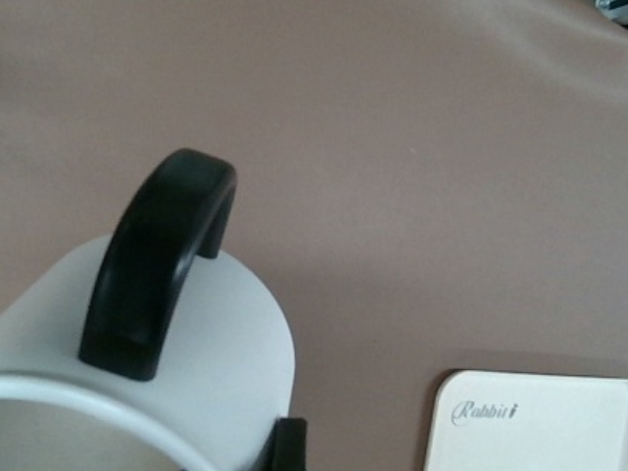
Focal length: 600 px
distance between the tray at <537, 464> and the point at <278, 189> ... 44.0 cm
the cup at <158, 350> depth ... 11.5 cm
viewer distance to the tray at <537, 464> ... 68.3 cm
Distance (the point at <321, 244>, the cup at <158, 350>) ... 44.8 cm
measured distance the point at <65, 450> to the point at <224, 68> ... 39.1 cm
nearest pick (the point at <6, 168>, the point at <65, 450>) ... The point at <65, 450>
